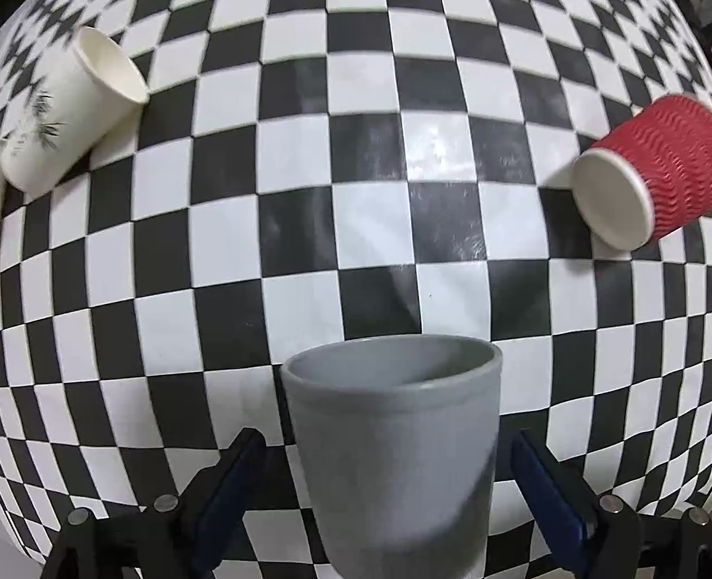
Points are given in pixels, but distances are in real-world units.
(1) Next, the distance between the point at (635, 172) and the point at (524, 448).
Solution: ~142 millimeters
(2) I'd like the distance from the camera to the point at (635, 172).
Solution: ~122 millimeters
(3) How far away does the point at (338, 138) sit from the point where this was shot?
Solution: ~179 millimeters
